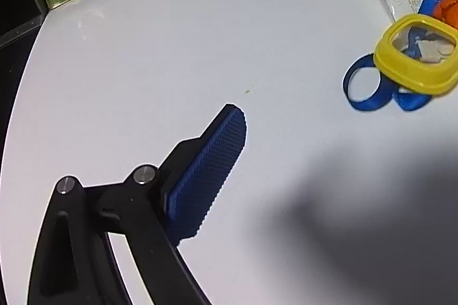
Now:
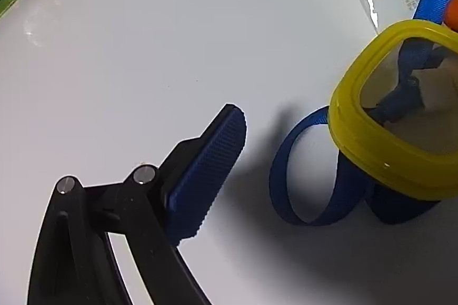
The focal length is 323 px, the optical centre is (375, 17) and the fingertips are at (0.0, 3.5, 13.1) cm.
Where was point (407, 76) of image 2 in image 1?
[413, 43]
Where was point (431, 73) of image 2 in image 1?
[425, 43]
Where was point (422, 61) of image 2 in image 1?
[420, 35]
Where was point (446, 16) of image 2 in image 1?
[432, 14]
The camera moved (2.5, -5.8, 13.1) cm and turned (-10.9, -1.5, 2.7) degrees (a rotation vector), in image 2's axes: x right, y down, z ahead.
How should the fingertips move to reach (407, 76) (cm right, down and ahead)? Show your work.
Match in image 1: (413, 43)
Lens distortion: small
With the camera's turn undone = (413, 43) rotated by (10.9, 1.5, -2.7) degrees = (422, -21)
Shift in y = -21 − 76 = -97 px
Pixels from centre = -21 − 17 = -38 px
Depth = (focal length × move down − pixels from centre × move ahead) / shift = (323 × (-5.8) − (-38) × 13.1) / (-97) = (-1873.4 − (-497.8)) / (-97) = -1375.6 / (-97) = 14.2 cm
Right of the camera = (x − centre x) × depth / focal length = (407 − 375) × 14.2 / 323 = 1.4 cm
Down from the camera = (y − centre y) × depth / focal length = (76 − 17) × 14.2 / 323 = 2.6 cm
From the fingertips = (right, down, depth) − fingertips = (1.4, 2.6, 14.2) − (0.0, 3.5, 13.1) = (1.4, -0.9, 1.1) cm
Is that point where the fingertips would close? maybe
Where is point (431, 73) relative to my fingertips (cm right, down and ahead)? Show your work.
Match in image 1: (425, 43)
Lens distortion: small
With the camera's turn undone = (425, 43) rotated by (10.9, 1.5, -2.7) degrees = (434, -21)
Shift in y = -21 − 73 = -94 px
Pixels from centre = -21 − 17 = -38 px
Depth = (focal length × move down − pixels from centre × move ahead) / shift = (323 × (-5.8) − (-38) × 13.1) / (-94) = (-1873.4 − (-497.8)) / (-94) = -1375.6 / (-94) = 14.6 cm
Right of the camera = (x − centre x) × depth / focal length = (431 − 375) × 14.6 / 323 = 2.5 cm
Down from the camera = (y − centre y) × depth / focal length = (73 − 17) × 14.6 / 323 = 2.5 cm
From the fingertips = (right, down, depth) − fingertips = (2.5, 2.5, 14.6) − (0.0, 3.5, 13.1) = (2.5, -1.0, 1.5) cm
Is that point where the fingertips would close? no
